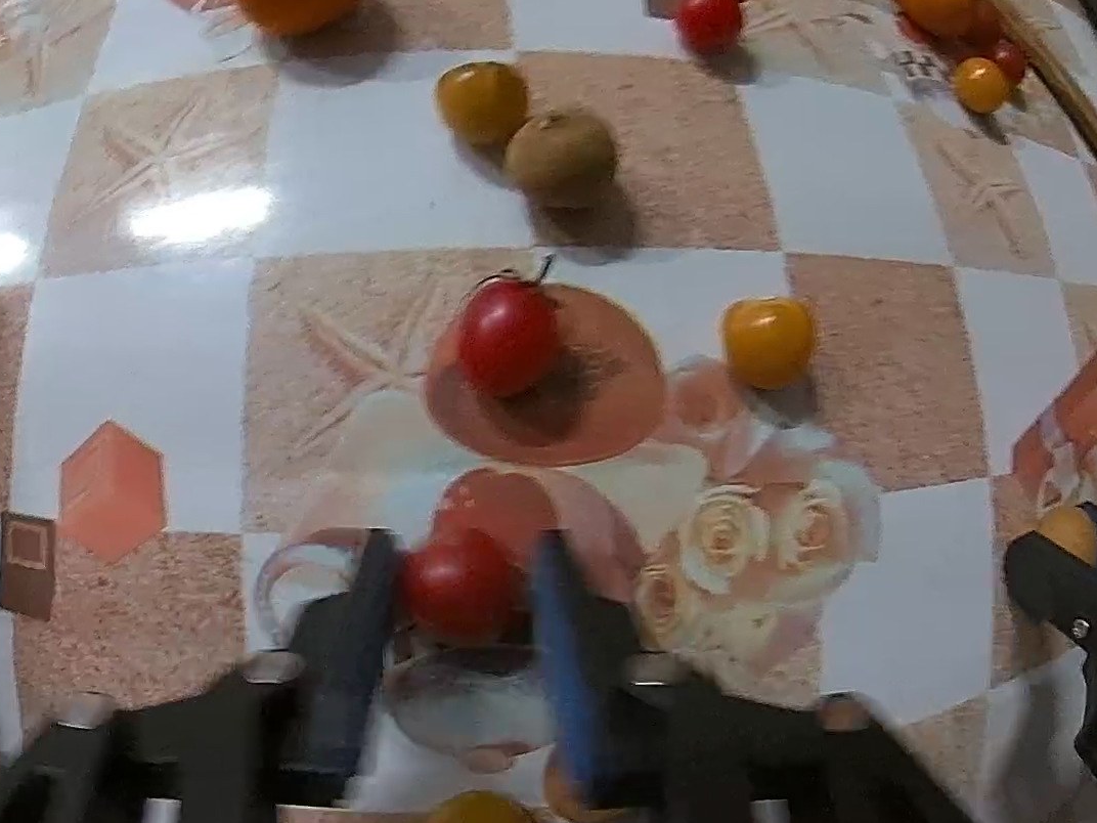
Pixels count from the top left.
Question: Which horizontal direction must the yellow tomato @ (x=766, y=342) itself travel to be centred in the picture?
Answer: left

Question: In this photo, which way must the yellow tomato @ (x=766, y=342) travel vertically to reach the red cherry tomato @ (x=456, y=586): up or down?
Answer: down

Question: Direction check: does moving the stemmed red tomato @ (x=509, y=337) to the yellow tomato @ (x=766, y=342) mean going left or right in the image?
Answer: right

